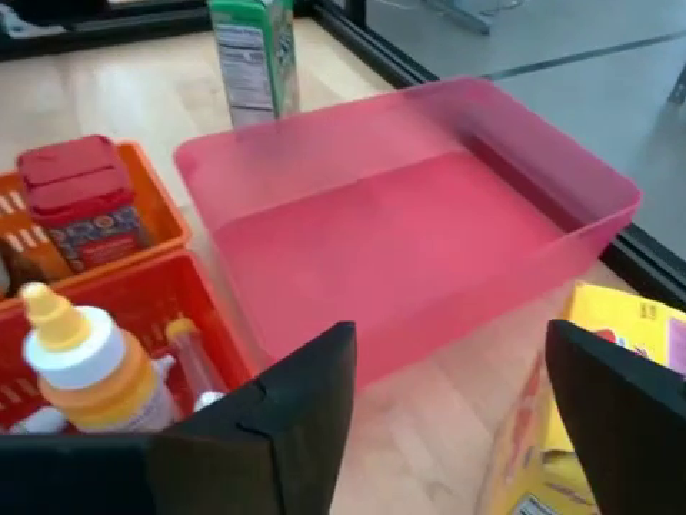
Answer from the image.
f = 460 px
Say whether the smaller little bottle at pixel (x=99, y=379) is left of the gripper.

Yes

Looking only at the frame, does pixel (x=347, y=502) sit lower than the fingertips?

Yes

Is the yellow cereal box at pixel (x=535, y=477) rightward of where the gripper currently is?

Yes

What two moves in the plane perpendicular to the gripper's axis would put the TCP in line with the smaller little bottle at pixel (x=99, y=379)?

4.7in to the left and 1.6in down

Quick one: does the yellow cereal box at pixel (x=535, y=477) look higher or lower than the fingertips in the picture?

Lower

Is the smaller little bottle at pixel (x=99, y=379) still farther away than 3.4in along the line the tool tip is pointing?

No

